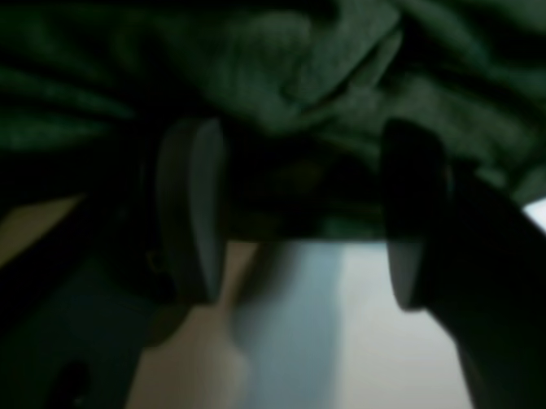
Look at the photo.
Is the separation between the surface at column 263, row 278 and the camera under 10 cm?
No.
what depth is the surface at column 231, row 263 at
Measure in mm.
127 mm.
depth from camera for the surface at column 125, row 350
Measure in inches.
3.4 in.
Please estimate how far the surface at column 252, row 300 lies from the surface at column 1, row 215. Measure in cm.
6.6 cm.
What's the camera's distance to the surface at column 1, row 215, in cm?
11.2 cm.
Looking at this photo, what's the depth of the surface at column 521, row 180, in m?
0.134 m.
